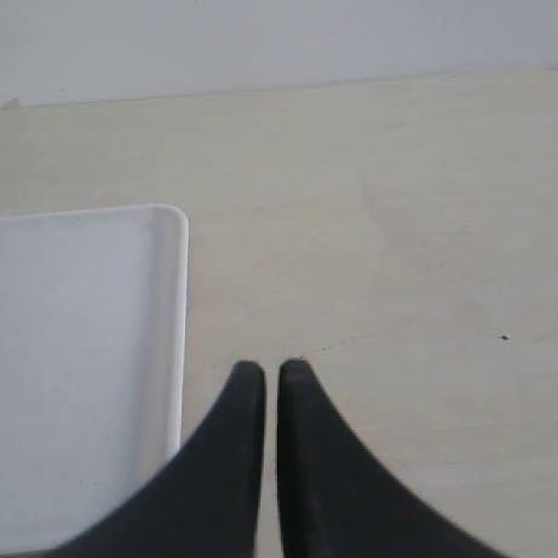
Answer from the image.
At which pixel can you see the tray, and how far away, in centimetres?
(40,341), 36 cm
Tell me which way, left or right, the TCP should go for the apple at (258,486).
apple not visible
